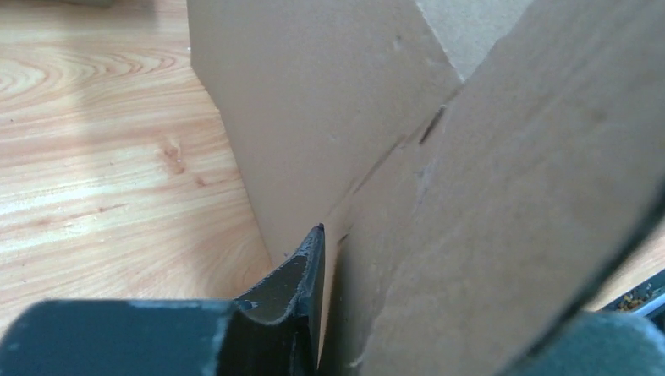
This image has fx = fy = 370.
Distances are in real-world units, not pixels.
| line length pixel (658, 269) to pixel (2, 25) | 0.79 meters |
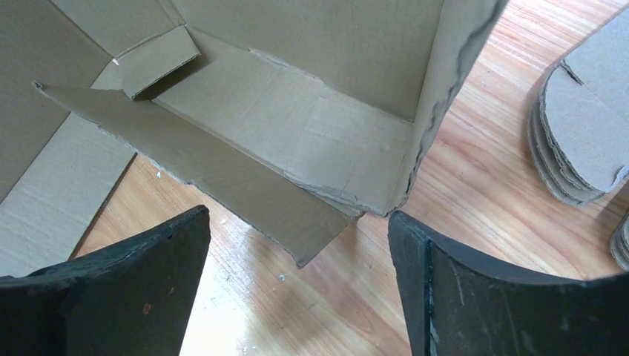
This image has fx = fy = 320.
| line length pixel (135, 338) to pixel (92, 18) | 0.20 meters |
